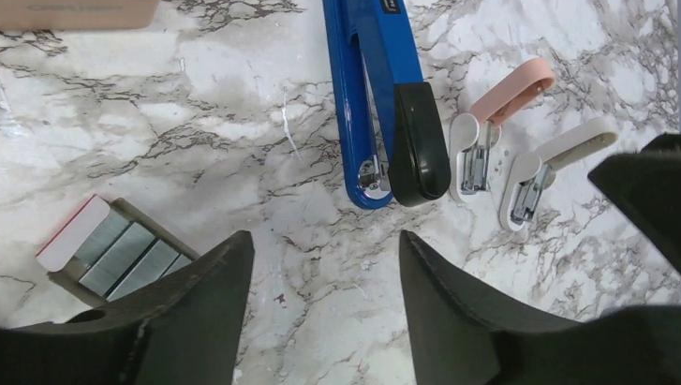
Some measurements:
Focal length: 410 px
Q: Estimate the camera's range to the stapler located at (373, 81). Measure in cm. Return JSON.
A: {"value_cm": 22.1}
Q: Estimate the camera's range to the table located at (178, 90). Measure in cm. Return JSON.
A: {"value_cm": 20.3}
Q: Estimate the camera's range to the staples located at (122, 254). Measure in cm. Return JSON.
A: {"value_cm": 18.7}
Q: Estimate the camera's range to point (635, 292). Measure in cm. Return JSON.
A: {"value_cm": 48.3}
